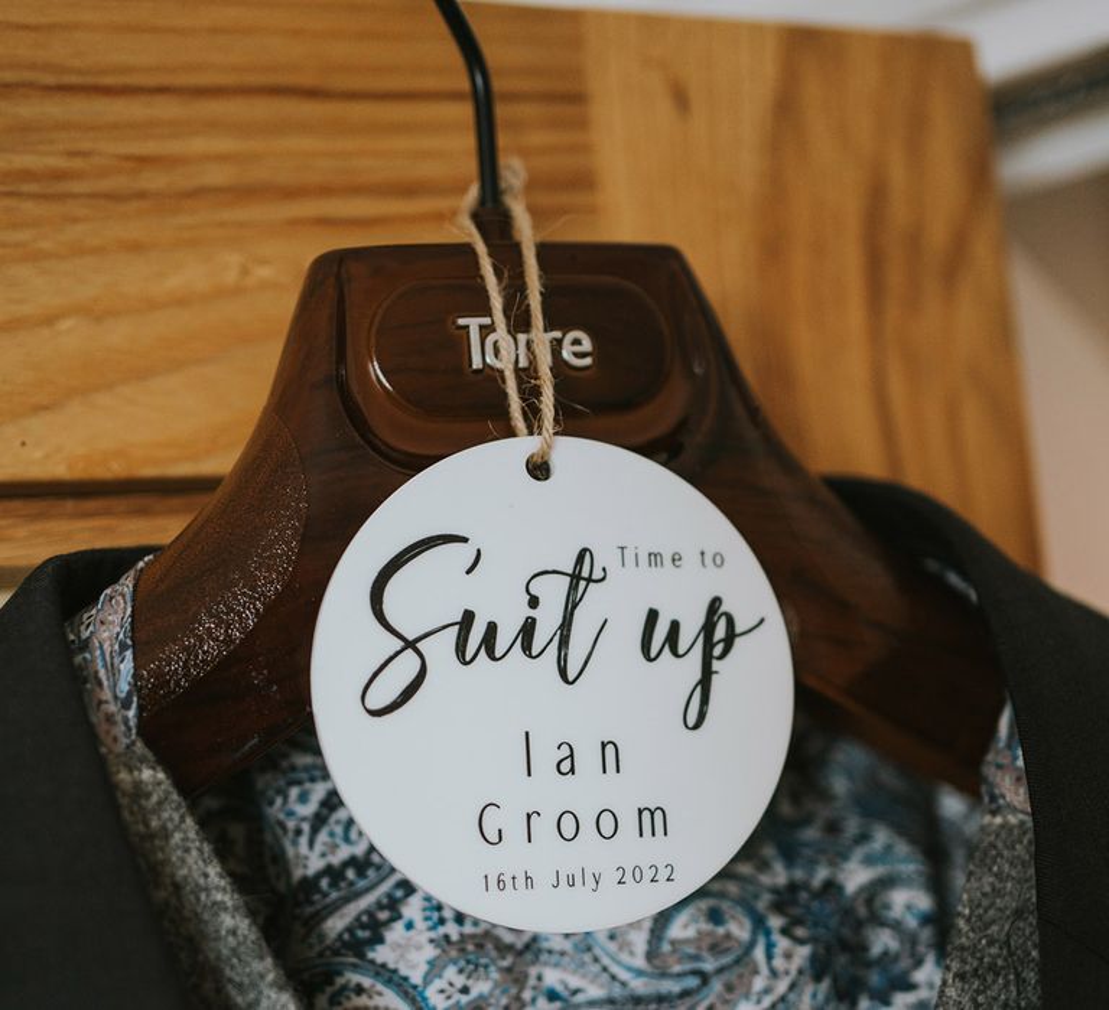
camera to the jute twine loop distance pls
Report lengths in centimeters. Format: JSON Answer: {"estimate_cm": 35.9}
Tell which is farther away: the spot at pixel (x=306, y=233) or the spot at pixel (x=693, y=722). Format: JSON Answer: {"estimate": "spot at pixel (x=306, y=233)"}
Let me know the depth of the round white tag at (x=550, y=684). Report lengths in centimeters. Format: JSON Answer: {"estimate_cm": 34.6}
